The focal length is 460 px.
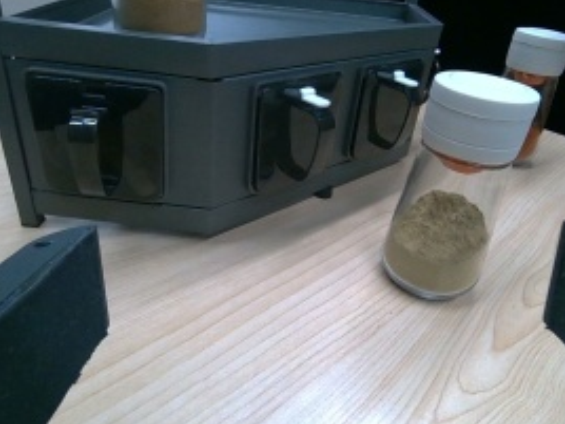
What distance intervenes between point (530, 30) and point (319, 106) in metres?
0.35

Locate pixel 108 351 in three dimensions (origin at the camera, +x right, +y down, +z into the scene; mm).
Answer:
(-102, 81, 266)

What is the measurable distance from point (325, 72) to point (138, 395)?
0.924ft

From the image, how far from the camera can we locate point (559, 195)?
0.51 meters

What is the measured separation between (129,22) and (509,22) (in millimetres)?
899

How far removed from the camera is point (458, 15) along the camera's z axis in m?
1.05

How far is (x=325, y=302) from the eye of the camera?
32.3 cm

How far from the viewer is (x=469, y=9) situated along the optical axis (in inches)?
40.27

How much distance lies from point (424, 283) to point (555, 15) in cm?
80.2

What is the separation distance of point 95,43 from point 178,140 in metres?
0.08

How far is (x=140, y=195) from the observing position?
35.0cm

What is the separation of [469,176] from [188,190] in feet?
0.66

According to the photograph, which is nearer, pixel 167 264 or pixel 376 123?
pixel 167 264

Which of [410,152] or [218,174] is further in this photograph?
[410,152]

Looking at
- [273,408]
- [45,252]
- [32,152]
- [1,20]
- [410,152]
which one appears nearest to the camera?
[45,252]

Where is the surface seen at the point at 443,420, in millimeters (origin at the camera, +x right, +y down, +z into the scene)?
(87, 113, 247)

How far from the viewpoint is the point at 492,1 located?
3.192 feet

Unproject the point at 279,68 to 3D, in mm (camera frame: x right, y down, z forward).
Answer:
(-3, -110, 351)

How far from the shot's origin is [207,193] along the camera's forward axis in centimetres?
35.4

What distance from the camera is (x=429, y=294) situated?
12.87 inches

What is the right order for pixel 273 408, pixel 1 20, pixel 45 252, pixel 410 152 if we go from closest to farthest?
pixel 45 252
pixel 273 408
pixel 1 20
pixel 410 152

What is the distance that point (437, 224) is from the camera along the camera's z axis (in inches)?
12.15

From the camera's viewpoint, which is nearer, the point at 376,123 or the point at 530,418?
the point at 530,418
